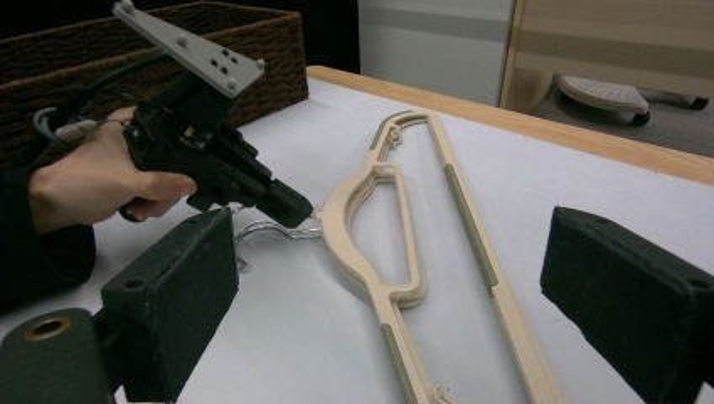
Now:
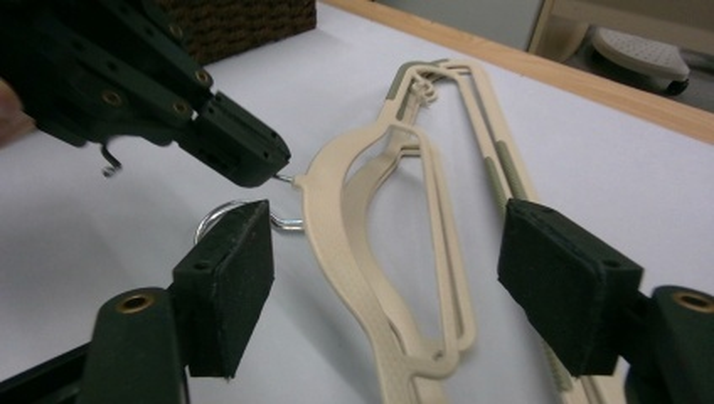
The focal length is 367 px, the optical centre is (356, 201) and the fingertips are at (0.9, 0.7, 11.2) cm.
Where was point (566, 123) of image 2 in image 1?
[499, 150]
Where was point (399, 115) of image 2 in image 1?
[378, 157]
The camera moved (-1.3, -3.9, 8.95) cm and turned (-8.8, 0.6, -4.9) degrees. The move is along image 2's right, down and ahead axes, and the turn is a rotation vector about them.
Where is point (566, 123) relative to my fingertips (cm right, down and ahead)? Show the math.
Same point in image 1: (499, 150)
Lens distortion: small
With the camera's turn undone = (499, 150) rotated by (8.8, -0.6, 4.9) degrees = (505, 104)
Parallax in x = 505 − 566 = -61 px
Pixels from centre = 505 − 356 = 149 px
Depth = (focal length × move right − pixels from centre × move ahead) / parallax = (367 × (-1.3) − 149 × 8.95) / (-61) = (-477.1 − 1333.55) / (-61) = -1810.65 / (-61) = 29.7 cm
Right of the camera ≈ 17.2 cm
Down from the camera ≈ -6.4 cm
From the fingertips = (right, down, depth) − fingertips = (17.2, -6.4, 29.7) − (0.9, 0.7, 11.2) = (16.3, -7.1, 18.5) cm
Between the fingers? no
